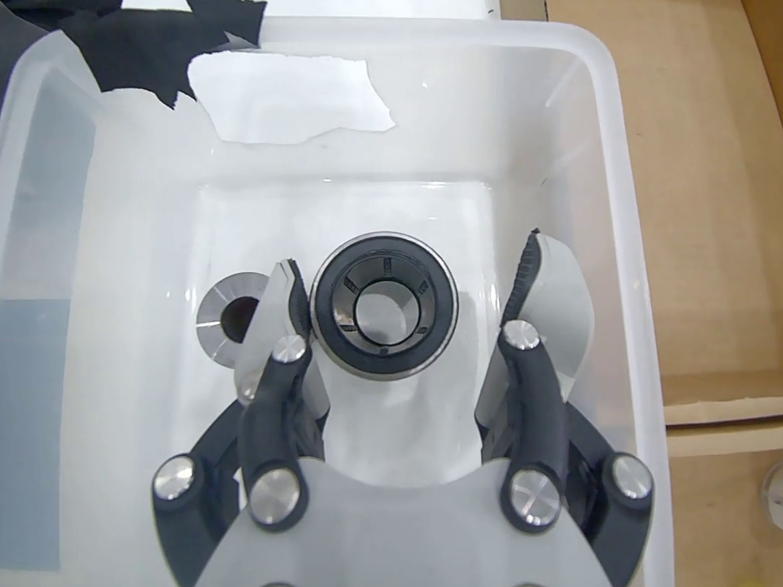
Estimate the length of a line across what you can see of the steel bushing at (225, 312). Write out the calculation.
Actual span: about 3.4 cm
Endpoints: (208, 355), (242, 272)
Span in pixels = sqrt((242 - 208)^2 + (355 - 272)^2) = 90 px
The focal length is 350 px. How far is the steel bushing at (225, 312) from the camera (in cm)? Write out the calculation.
Depth = focal length * actual span / span in pixels = 350 * 3.4 / 90 = 13.2 cm
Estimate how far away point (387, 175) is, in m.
0.20
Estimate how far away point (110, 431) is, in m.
0.16
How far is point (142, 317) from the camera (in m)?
0.17
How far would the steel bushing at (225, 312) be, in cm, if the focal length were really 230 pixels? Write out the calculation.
Depth = focal length * actual span / span in pixels = 230 * 3.4 / 90 = 8.7 cm
